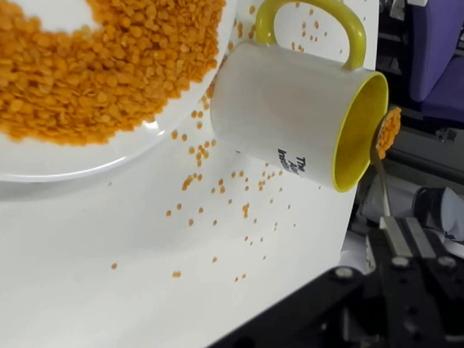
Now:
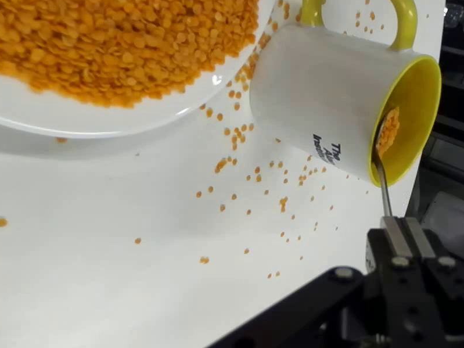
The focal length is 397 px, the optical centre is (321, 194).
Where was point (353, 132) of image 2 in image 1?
[317, 148]
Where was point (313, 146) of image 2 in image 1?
[277, 159]
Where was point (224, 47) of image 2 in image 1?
[188, 75]
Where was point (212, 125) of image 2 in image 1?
[177, 146]
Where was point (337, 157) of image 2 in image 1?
[301, 168]
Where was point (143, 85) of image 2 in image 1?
[116, 120]
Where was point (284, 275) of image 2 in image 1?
[249, 277]
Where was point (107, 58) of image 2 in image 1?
[82, 100]
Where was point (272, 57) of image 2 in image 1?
[231, 76]
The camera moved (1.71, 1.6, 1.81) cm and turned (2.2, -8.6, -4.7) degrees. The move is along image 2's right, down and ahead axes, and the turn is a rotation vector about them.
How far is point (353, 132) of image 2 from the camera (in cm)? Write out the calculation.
Same point in image 1: (317, 148)
Lens distortion: small
Without the rotation = (317, 148) rotated by (-2.2, 8.6, 4.7) degrees = (380, 165)
Disparity in y = 165 − 132 = 33 px
Pixels from centre = 165 − 194 = -29 px
Depth = (focal length × move down − pixels from centre × move ahead) ÷ disparity = (397 × 1.6 − (-29) × 1.81) ÷ 33 = (635.2 − (-52.49)) ÷ 33 = 687.69 ÷ 33 = 20.8 cm
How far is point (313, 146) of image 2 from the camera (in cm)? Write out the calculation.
Same point in image 1: (277, 159)
Lens distortion: small
Without the rotation = (277, 159) rotated by (-2.2, 8.6, 4.7) degrees = (339, 173)
Disparity in y = 173 − 146 = 27 px
Pixels from centre = 173 − 194 = -21 px
Depth = (focal length × move down − pixels from centre × move ahead) ÷ disparity = (397 × 1.6 − (-21) × 1.81) ÷ 27 = (635.2 − (-38.01)) ÷ 27 = 673.21 ÷ 27 = 24.9 cm
